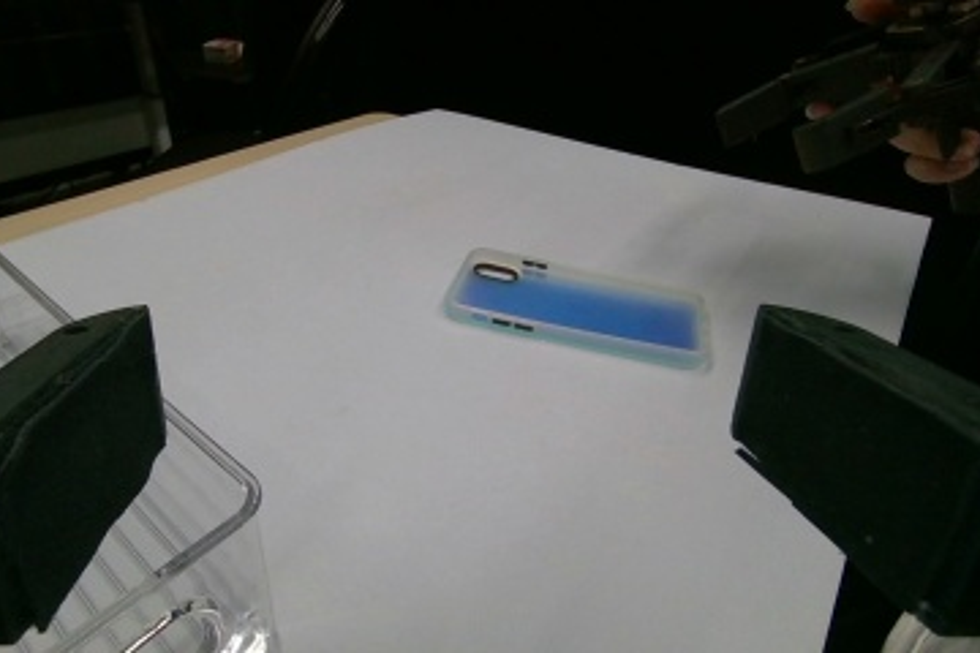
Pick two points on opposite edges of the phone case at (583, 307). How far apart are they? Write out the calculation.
Actual size ~ 15.2 cm
Endpoints: (456, 281), (706, 333)
Size in pixels = sqrt((706 - 456)**2 + (333 - 281)**2) = 255 px
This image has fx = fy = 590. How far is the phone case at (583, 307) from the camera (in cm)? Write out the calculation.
Depth = focal length * actual size / size in pixels = 590 * 15.2 / 255 = 35.2 cm
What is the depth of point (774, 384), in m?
0.08
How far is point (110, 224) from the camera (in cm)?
44.2
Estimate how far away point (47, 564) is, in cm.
6.6
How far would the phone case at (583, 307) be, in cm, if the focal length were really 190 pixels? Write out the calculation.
Depth = focal length * actual size / size in pixels = 190 * 15.2 / 255 = 11.3 cm
